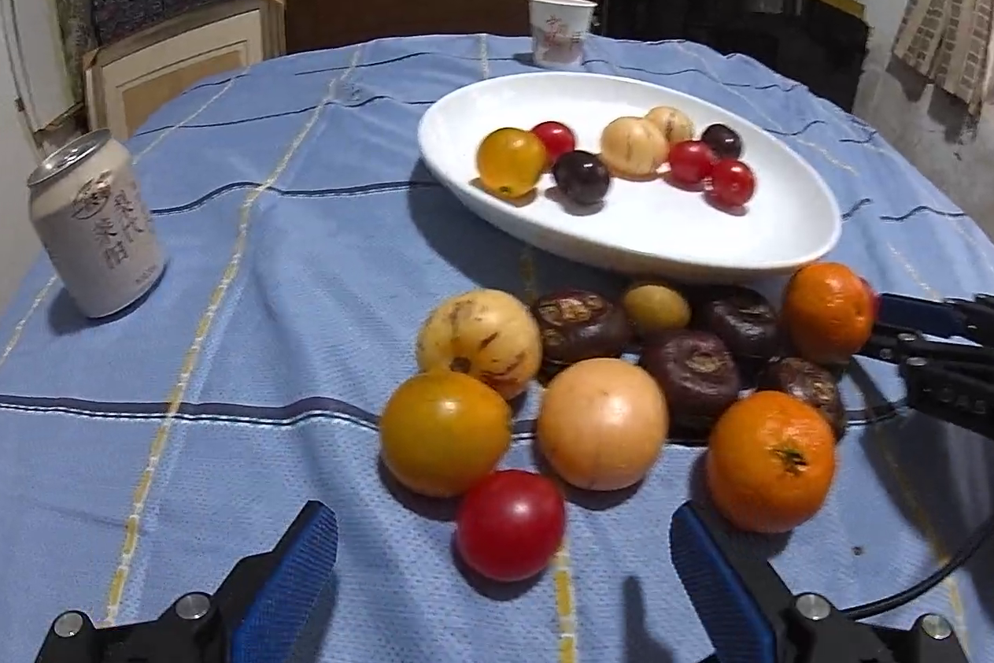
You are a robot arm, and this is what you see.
width check, the red tomato at (511, 521) vs 0.61 inches: is it wider
1: Yes
2: No
Answer: 1
0.82 inches wide hole, the yellow-orange tomato at (445, 425) pass or not
1: Yes
2: No
Answer: 2
Checking: how far is the red tomato at (511, 521) from my camera right now?
1: 1.5 inches
2: 2.7 inches
3: 4.8 inches
Answer: 3
How far is the red tomato at (511, 521) to the yellow-orange tomato at (445, 425)?
1: 0.6 inches
2: 1.2 inches
3: 0.2 inches
4: 0.3 inches
Answer: 2
